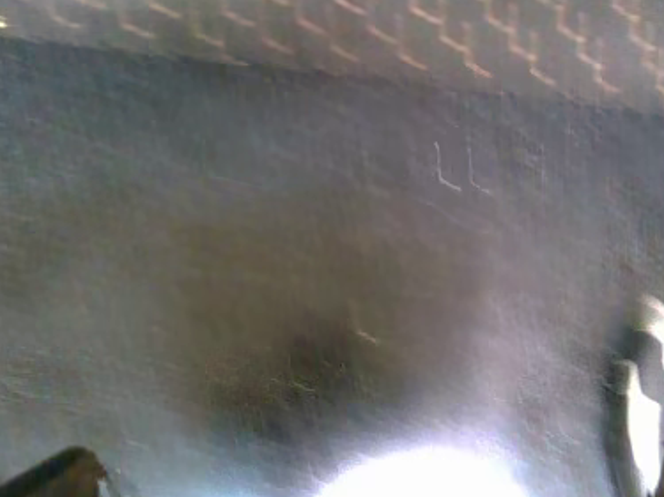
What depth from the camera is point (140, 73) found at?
226 mm

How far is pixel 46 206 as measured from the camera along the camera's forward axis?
215mm

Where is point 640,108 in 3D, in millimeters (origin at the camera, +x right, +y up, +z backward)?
(127, 58, -231)

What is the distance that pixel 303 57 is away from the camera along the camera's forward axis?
229 millimetres

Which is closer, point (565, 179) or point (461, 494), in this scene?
point (461, 494)

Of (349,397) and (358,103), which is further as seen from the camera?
(358,103)

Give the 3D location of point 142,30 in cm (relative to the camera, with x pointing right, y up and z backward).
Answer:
(-7.2, 8.4, -22.8)

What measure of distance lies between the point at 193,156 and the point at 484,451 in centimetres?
15.4

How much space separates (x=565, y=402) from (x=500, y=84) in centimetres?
12.8

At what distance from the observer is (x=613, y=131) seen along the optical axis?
0.230 meters

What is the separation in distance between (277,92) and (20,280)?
0.116 m

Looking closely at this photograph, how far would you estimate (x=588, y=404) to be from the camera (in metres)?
0.209

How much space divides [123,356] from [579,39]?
210 mm

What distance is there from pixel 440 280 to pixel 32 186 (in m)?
0.154

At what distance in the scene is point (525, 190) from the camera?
8.79 inches

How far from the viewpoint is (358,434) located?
20.4cm

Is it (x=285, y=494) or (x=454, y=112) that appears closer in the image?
(x=285, y=494)

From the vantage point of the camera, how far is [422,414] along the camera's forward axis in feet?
0.676

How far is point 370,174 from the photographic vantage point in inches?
8.74

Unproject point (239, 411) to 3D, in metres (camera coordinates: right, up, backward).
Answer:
(-0.032, -0.058, -0.204)

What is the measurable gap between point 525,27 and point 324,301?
0.131m
